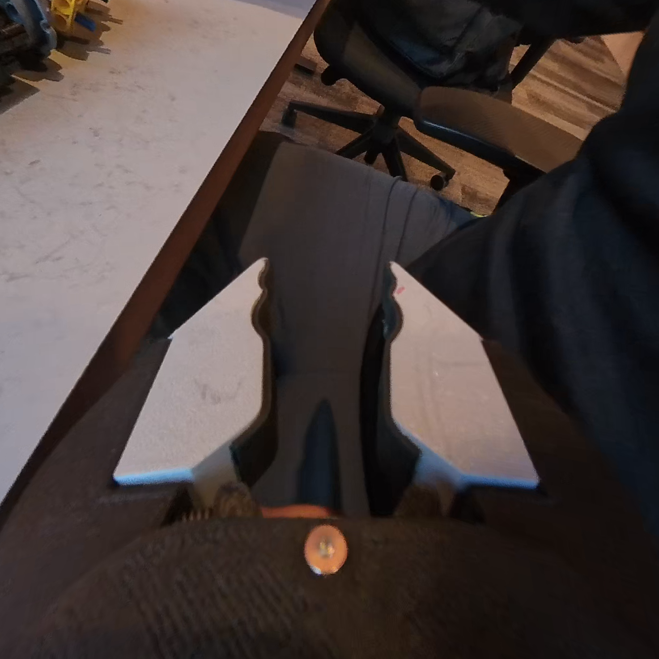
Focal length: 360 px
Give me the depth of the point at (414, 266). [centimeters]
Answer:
28 centimeters
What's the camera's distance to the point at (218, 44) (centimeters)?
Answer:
20 centimeters
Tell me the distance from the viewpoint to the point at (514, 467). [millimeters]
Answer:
67 millimeters
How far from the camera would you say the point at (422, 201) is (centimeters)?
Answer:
33 centimeters
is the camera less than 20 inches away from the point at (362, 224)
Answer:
Yep
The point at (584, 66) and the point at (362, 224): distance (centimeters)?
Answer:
380 centimeters
